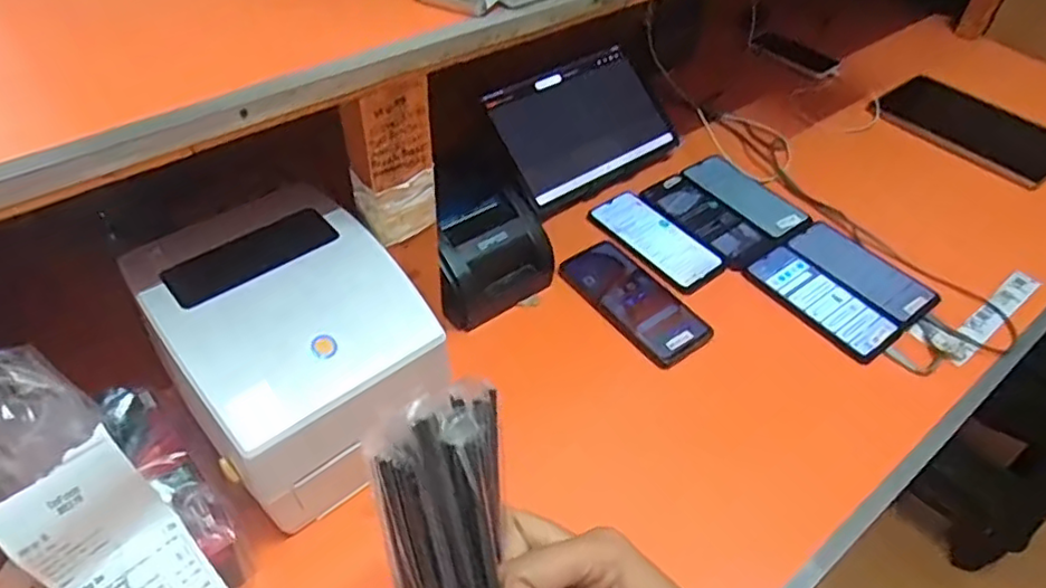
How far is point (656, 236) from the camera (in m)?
0.798
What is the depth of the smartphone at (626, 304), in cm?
74.0
